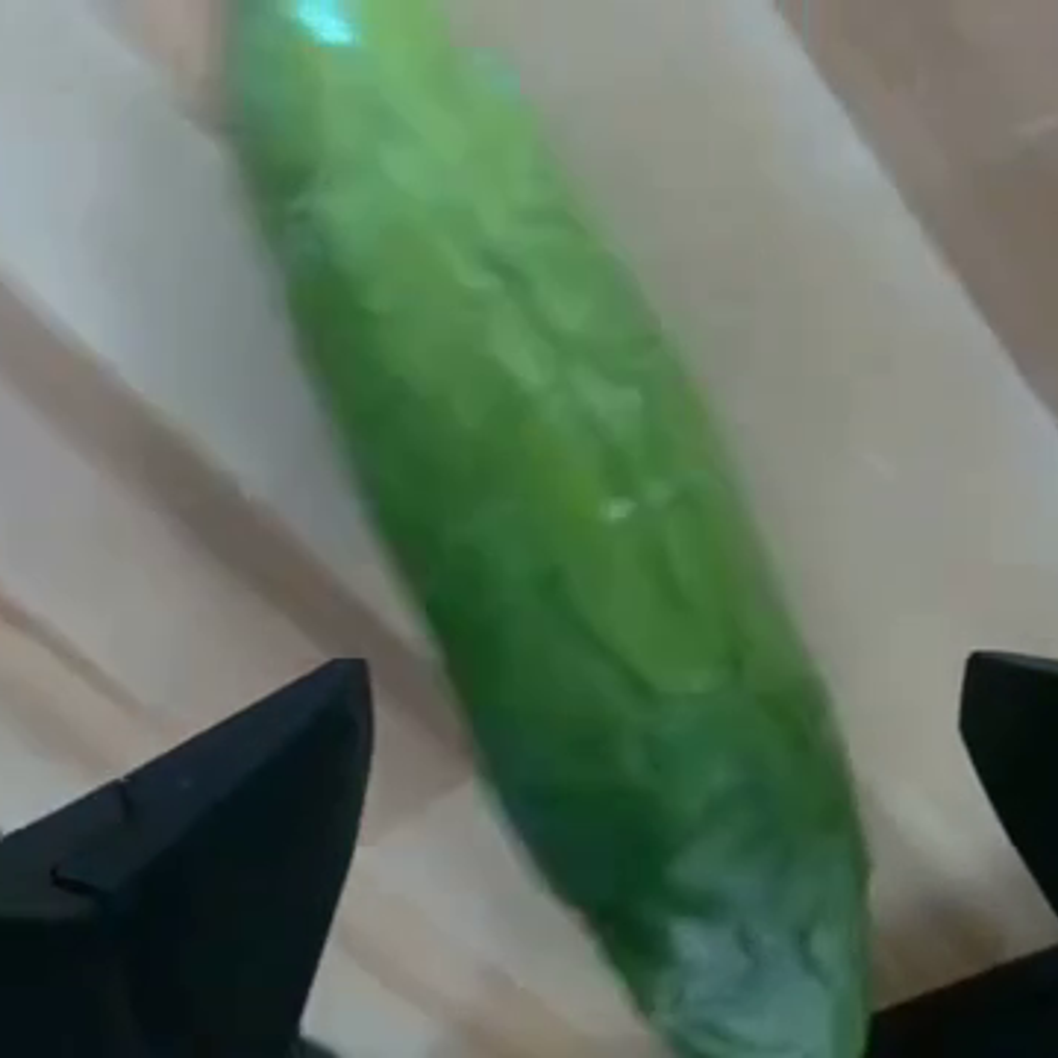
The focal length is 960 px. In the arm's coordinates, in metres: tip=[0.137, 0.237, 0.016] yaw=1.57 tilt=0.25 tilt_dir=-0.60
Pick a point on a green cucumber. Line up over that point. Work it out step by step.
Green cucumber: at (542, 530)
Going straight down, the gripper lands at: (678, 694)
Offset right in the image ≈ -0.015 m
Offset up in the image ≈ 0.022 m
Image right, in the arm's axes = (cos(yaw), sin(yaw)) = (cos(1.57), sin(1.57)) = (0.001, 1.000)
Image up, in the arm's axes = (-sin(yaw), cos(yaw)) = (-1.000, 0.001)
Move = offset right × image right + offset up × image up = -0.015 × (0.001, 1.000) + 0.022 × (-1.000, 0.001) = (-0.022, -0.015) m
New position = tip + move = (0.137, 0.237) + (-0.022, -0.015) = (0.115, 0.222) m
Distance to move = √((-0.022)² + (-0.015)²) = 0.027 m
Lined up before moving (within 0.02 m)? 0.027 ≥ 0.02, so no
